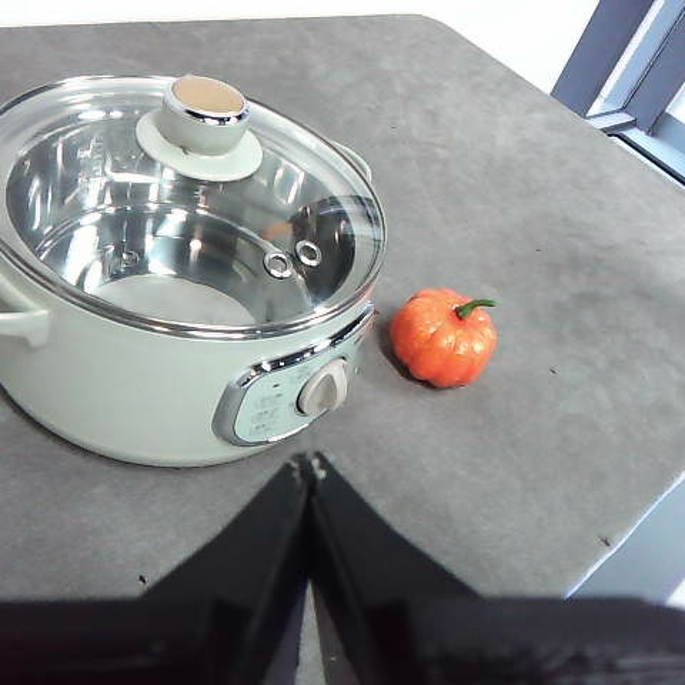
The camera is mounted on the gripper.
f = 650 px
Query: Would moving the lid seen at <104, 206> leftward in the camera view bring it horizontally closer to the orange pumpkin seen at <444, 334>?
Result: no
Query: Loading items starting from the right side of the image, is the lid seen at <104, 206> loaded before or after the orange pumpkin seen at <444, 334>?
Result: after
